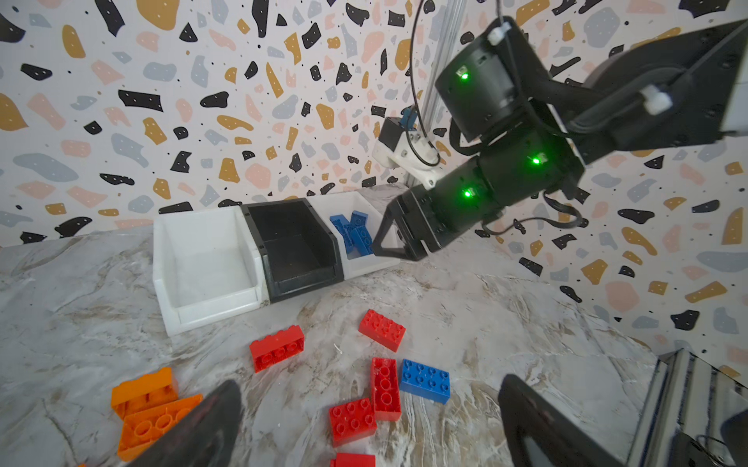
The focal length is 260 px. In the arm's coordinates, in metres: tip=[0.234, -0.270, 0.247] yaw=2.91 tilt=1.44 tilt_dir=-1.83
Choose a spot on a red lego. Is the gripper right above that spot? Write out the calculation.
Red lego: pixel (279, 346)
Going straight down, the gripper lands: below the picture
Offset right in the picture ≈ -0.074 m
Offset up in the picture ≈ 0.157 m
Picture right, in the arm's axes = (cos(yaw), sin(yaw)) = (cos(2.91), sin(2.91)) = (-0.973, 0.230)
Picture up, in the arm's axes = (-sin(yaw), cos(yaw)) = (-0.230, -0.973)
Move = offset right · picture right + offset up · picture up = -0.074 · (-0.973, 0.230) + 0.157 · (-0.230, -0.973) = (0.036, -0.170) m
Target = tip + move = (0.234, -0.270) + (0.036, -0.170) = (0.270, -0.440) m
Distance to move = √(0.036² + (-0.170)²) = 0.174 m
Lined up (within 0.02 m)? 0.174 ≥ 0.02, so no
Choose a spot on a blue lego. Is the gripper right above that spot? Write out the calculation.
Blue lego: pixel (424, 381)
Going straight down, the gripper lands: below the picture
Offset right in the picture ≈ 0.114 m
Offset up in the picture ≈ 0.138 m
Picture right, in the arm's axes = (cos(yaw), sin(yaw)) = (cos(2.91), sin(2.91)) = (-0.973, 0.230)
Picture up, in the arm's axes = (-sin(yaw), cos(yaw)) = (-0.230, -0.973)
Move = offset right · picture right + offset up · picture up = 0.114 · (-0.973, 0.230) + 0.138 · (-0.230, -0.973) = (-0.143, -0.108) m
Target = tip + move = (0.234, -0.270) + (-0.143, -0.108) = (0.091, -0.378) m
Distance to move = √((-0.143)² + (-0.108)²) = 0.179 m
Lined up (within 0.02 m)? 0.179 ≥ 0.02, so no
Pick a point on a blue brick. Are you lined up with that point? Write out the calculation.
Blue brick: pixel (359, 216)
Going straight down, the gripper lands: below the picture
Offset right in the picture ≈ 0.016 m
Offset up in the picture ≈ 0.421 m
Picture right, in the arm's axes = (cos(yaw), sin(yaw)) = (cos(2.91), sin(2.91)) = (-0.973, 0.230)
Picture up, in the arm's axes = (-sin(yaw), cos(yaw)) = (-0.230, -0.973)
Move = offset right · picture right + offset up · picture up = 0.016 · (-0.973, 0.230) + 0.421 · (-0.230, -0.973) = (-0.112, -0.406) m
Target = tip + move = (0.234, -0.270) + (-0.112, -0.406) = (0.122, -0.676) m
Distance to move = √((-0.112)² + (-0.406)²) = 0.421 m
Lined up (within 0.02 m)? 0.421 ≥ 0.02, so no
